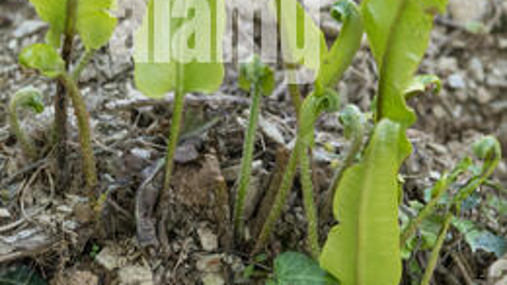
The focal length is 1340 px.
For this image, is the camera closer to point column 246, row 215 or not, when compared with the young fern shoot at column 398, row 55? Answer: no
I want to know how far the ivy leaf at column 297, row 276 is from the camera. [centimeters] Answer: about 49.0cm
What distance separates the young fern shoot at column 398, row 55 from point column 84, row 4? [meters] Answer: about 0.118m
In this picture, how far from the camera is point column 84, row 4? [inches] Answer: about 19.5in
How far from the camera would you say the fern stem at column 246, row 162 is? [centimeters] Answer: about 50.6cm
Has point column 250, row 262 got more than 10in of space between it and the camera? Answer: yes
